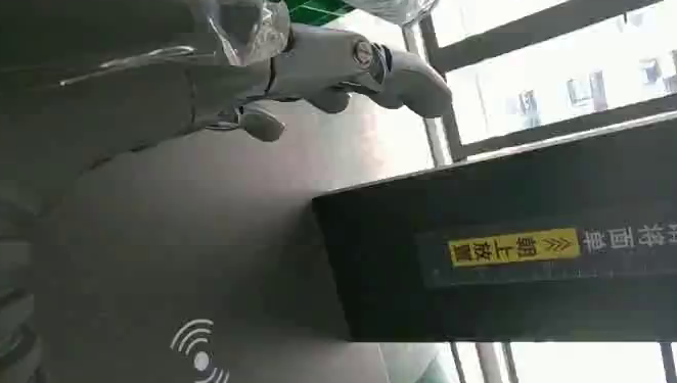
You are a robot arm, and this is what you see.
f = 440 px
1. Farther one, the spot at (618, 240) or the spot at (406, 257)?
The spot at (406, 257).
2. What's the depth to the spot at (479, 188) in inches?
12.3 inches.
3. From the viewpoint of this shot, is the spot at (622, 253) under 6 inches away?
No.
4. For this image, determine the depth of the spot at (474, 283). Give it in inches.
12.8 inches.
